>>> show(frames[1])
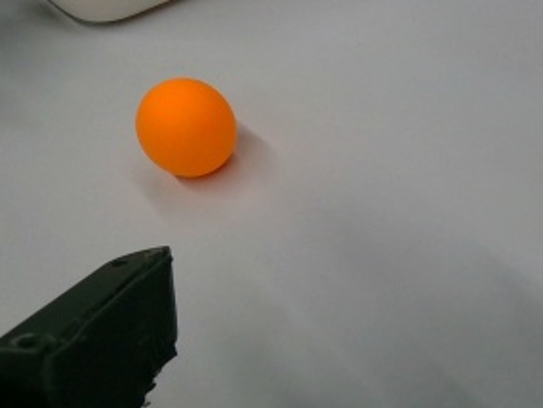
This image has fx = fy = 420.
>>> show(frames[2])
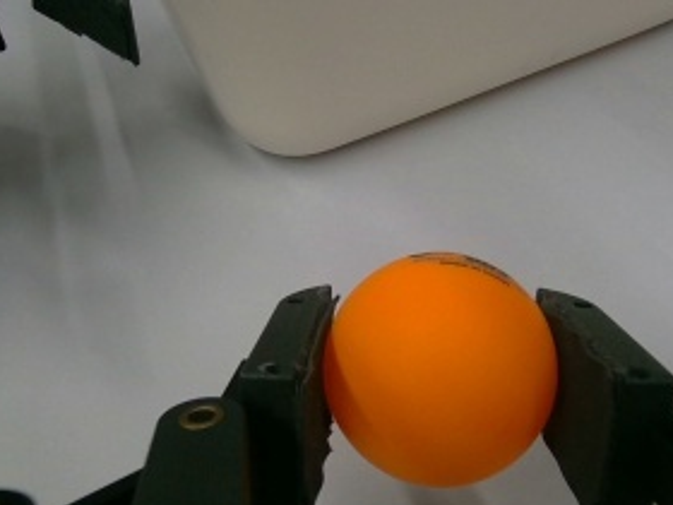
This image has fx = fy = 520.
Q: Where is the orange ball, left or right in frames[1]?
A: left
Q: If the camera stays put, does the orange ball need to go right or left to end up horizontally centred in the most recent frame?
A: left
